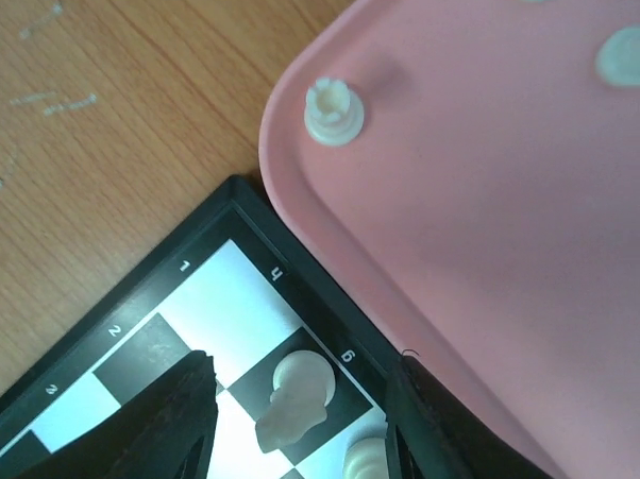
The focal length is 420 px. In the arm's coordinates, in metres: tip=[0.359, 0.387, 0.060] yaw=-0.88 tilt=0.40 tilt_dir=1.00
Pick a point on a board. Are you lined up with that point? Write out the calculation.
Board: pixel (230, 288)
Where the gripper would land: (317, 340)
Gap right in the picture ≈ -0.026 m
Gap up in the picture ≈ 0.015 m
Picture right, in the arm's axes = (cos(yaw), sin(yaw)) = (cos(-0.88), sin(-0.88)) = (0.637, -0.771)
Picture up, in the arm's axes = (-sin(yaw), cos(yaw)) = (0.771, 0.637)
Move = gap right · picture right + gap up · picture up = -0.026 · (0.637, -0.771) + 0.015 · (0.771, 0.637) = (-0.005, 0.030) m
Goal = tip + move = (0.359, 0.387) + (-0.005, 0.030) = (0.354, 0.417) m
Distance to move = √((-0.005)² + 0.030²) = 0.030 m
Lined up (within 0.02 m)? 0.030 ≥ 0.02, so no
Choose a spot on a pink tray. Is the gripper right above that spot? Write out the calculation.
Pink tray: pixel (475, 219)
Where the gripper would land: (317, 340)
Gap right in the picture ≈ 0.047 m
Gap up in the picture ≈ 0.035 m
Picture right, in the arm's axes = (cos(yaw), sin(yaw)) = (cos(-0.88), sin(-0.88)) = (0.637, -0.771)
Picture up, in the arm's axes = (-sin(yaw), cos(yaw)) = (0.771, 0.637)
Move = gap right · picture right + gap up · picture up = 0.047 · (0.637, -0.771) + 0.035 · (0.771, 0.637) = (0.057, -0.014) m
Goal = tip + move = (0.359, 0.387) + (0.057, -0.014) = (0.416, 0.373) m
Distance to move = √(0.057² + (-0.014)²) = 0.059 m
Lined up (within 0.02 m)? 0.059 ≥ 0.02, so no
